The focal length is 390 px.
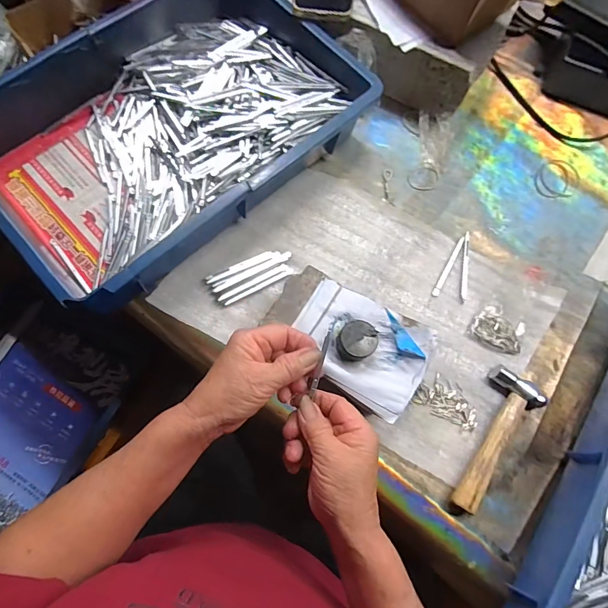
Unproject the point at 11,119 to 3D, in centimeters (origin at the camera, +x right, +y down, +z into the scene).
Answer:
(-34.3, -21.6, 44.5)

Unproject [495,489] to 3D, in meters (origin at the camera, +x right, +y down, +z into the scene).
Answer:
(0.198, 0.195, 0.415)

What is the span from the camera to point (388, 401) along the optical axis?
1.296 ft

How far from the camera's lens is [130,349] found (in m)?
0.674

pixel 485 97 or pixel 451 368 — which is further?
pixel 485 97

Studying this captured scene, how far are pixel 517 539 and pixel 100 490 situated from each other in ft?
1.318

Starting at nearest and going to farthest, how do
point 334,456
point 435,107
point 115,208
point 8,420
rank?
point 334,456, point 115,208, point 435,107, point 8,420

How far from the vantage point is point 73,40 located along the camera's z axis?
44.1cm

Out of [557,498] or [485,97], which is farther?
[485,97]

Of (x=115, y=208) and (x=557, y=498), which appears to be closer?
(x=557, y=498)

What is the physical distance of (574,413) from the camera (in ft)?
1.490

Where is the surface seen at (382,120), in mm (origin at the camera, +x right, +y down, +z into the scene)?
(103, -244, 558)

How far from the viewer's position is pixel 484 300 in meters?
0.480

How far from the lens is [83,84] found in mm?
478

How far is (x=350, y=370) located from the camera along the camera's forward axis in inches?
15.84

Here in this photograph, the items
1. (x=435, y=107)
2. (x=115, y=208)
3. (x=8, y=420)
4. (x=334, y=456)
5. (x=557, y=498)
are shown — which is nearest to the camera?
(x=334, y=456)

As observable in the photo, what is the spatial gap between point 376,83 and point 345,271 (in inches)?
8.59

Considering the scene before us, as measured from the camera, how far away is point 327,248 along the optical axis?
1.597ft

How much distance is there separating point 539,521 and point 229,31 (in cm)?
66.7

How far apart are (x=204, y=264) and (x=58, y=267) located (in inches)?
6.29

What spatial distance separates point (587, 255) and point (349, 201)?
298 millimetres

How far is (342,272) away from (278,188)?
136mm

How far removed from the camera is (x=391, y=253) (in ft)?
1.617
